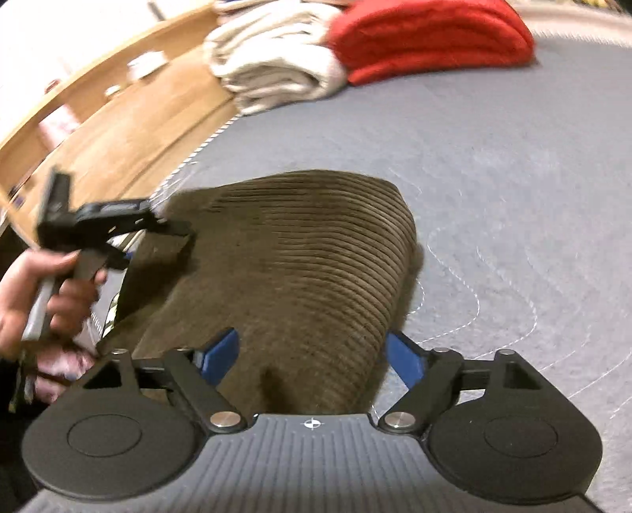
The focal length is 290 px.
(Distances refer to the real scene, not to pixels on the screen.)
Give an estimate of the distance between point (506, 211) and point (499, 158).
The distance from point (506, 211) to point (499, 158) is 0.119 metres.
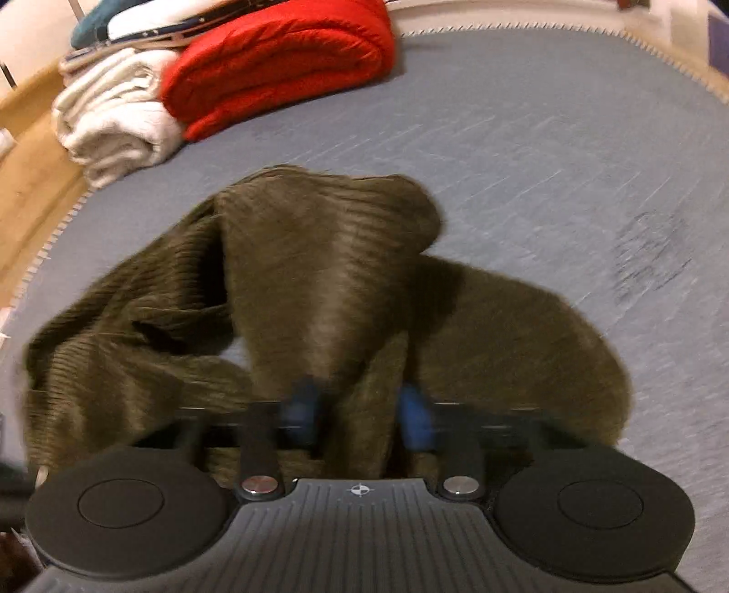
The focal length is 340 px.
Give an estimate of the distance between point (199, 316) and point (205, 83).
The distance from point (199, 316) to point (205, 83) is 0.717 metres.
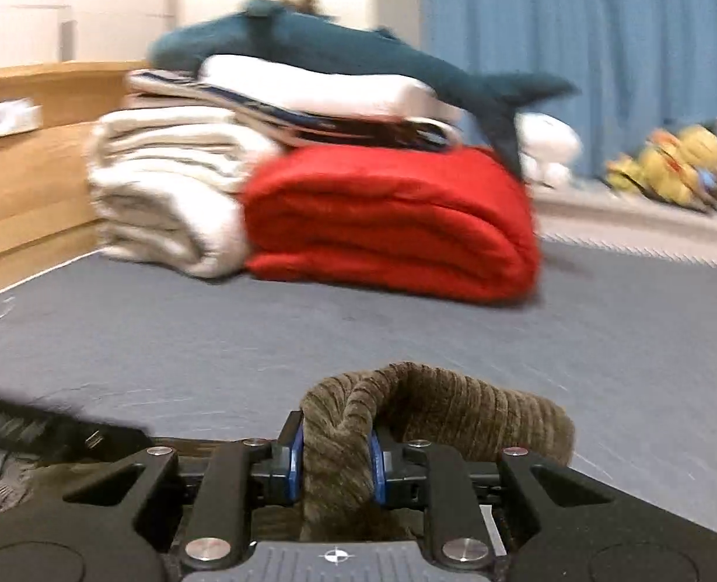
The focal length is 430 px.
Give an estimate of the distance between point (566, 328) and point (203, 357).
The distance from point (566, 328) to point (203, 357) is 0.576 metres.
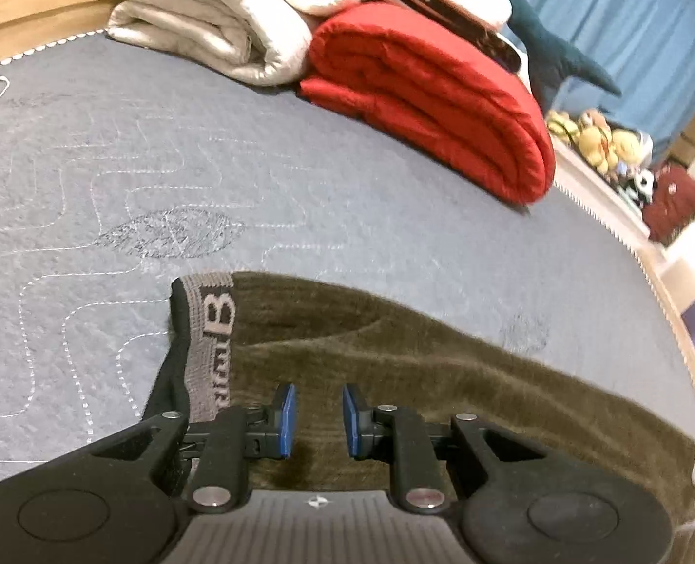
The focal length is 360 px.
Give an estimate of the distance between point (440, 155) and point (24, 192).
The distance from point (440, 155) to point (24, 192) is 0.745 metres.
